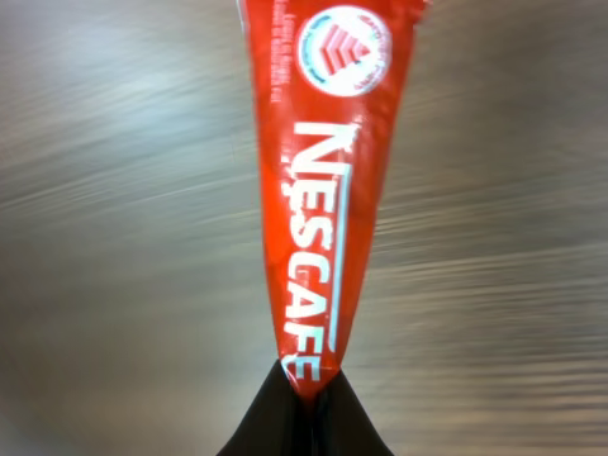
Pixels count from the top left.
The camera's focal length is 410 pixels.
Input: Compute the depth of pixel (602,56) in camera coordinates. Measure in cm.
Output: around 12.7 centimetres
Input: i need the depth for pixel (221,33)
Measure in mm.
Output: around 156 millimetres
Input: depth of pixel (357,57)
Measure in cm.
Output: around 7.0 centimetres
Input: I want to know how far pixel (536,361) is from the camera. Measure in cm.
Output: around 16.0 centimetres
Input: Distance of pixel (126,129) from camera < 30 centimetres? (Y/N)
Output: Y
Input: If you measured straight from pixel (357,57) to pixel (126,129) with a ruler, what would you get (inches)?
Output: around 5.5 inches
